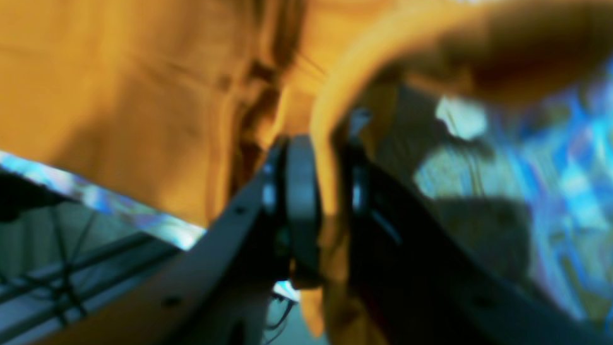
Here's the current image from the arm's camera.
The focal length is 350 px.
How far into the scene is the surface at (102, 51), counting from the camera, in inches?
7.8 inches
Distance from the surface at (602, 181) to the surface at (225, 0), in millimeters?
186 millimeters
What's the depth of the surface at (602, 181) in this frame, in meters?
0.140 meters
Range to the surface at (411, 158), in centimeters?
16.4 centimeters
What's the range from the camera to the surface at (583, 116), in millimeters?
140 millimeters
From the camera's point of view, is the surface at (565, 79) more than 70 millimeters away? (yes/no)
Yes
